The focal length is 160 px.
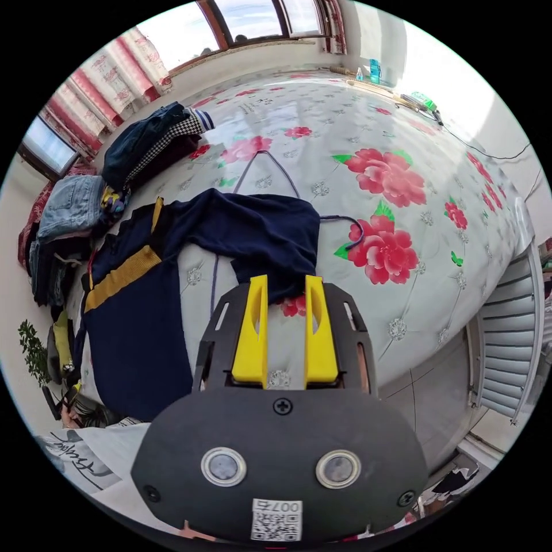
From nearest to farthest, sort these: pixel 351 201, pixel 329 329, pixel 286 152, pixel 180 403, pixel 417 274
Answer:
pixel 180 403 → pixel 329 329 → pixel 417 274 → pixel 351 201 → pixel 286 152

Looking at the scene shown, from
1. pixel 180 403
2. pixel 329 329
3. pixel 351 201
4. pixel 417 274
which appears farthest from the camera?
pixel 351 201

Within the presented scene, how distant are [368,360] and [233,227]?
307 mm

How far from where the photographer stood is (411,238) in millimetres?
251

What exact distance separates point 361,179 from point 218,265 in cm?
37.3

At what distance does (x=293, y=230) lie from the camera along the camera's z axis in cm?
27.5

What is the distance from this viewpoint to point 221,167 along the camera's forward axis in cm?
38.2

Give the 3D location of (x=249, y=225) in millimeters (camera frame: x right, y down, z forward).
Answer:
(-52, -106, 295)

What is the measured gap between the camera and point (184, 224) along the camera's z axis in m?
0.325

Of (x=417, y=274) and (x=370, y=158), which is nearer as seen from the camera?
(x=417, y=274)

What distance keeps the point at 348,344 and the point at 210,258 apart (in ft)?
0.992

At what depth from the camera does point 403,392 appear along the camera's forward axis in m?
0.190

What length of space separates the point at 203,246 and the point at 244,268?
11.3 cm

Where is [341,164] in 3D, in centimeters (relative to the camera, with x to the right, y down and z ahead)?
(16.0, -28.8, 32.0)

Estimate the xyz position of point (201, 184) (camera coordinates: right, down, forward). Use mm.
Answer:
(-210, -266, 376)

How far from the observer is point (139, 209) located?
0.387 m

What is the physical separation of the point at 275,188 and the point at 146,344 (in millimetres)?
451

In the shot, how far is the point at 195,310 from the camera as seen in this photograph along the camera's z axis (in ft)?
0.942

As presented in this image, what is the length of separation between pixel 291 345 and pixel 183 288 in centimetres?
24.2

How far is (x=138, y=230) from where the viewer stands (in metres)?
0.381

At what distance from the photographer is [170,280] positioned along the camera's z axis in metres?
0.302

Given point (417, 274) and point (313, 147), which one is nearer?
point (417, 274)
